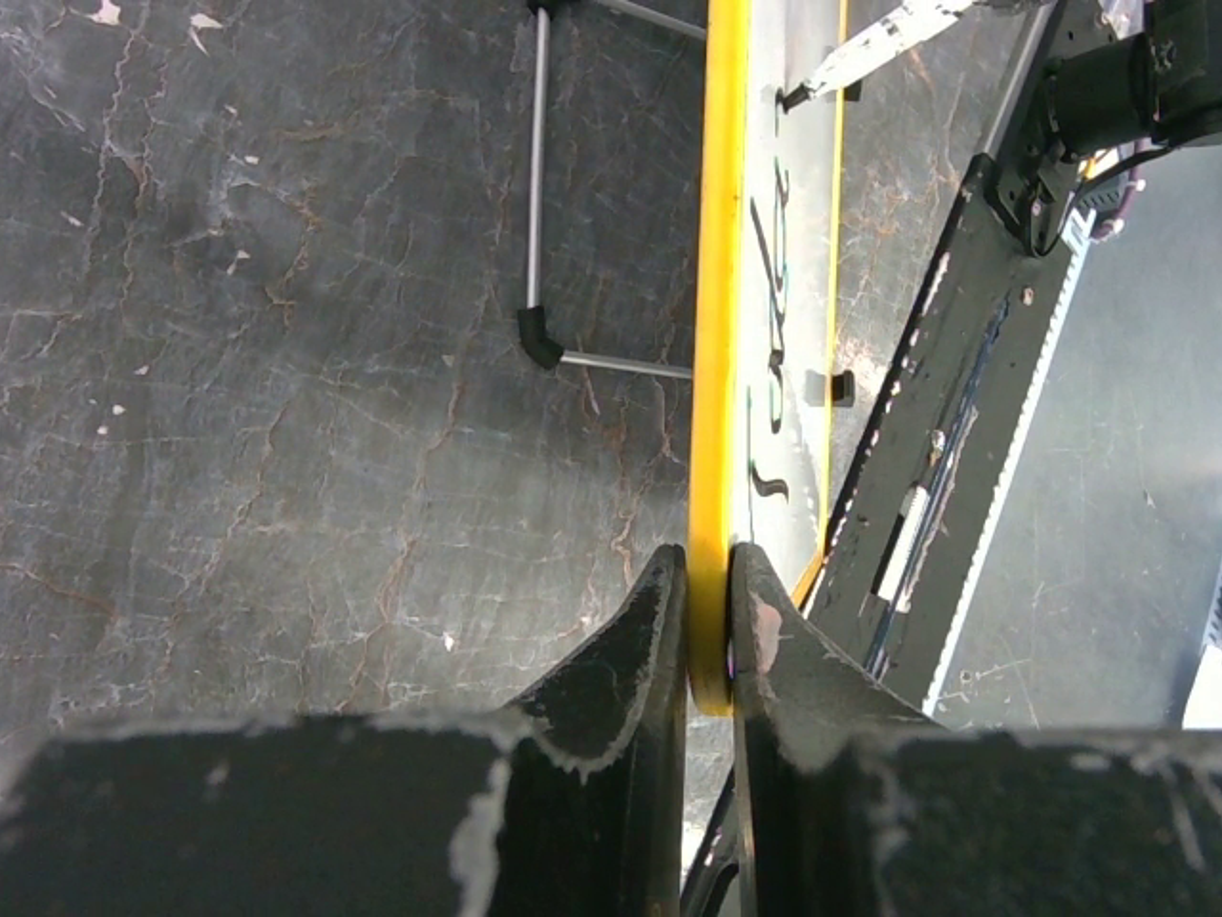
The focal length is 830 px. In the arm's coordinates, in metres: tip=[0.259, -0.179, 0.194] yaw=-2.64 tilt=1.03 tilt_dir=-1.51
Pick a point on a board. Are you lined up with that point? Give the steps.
Board: pixel (758, 42)
Spot straight below the gripper: (413, 515)
Offset right in the image ≈ 0.002 m
Offset up in the image ≈ 0.090 m
Image right, in the arm's axes = (cos(yaw), sin(yaw)) = (cos(-2.64), sin(-2.64)) = (-0.877, -0.481)
Image up, in the arm's axes = (-sin(yaw), cos(yaw)) = (0.481, -0.877)
Move = offset right · image right + offset up · image up = 0.002 · (-0.877, -0.481) + 0.090 · (0.481, -0.877) = (0.042, -0.080) m
Target = tip + move = (0.259, -0.179) + (0.042, -0.080) = (0.301, -0.259) m
Distance to move = √(0.042² + (-0.080)²) = 0.090 m
Lined up (within 0.02 m)? 0.090 ≥ 0.02, so no
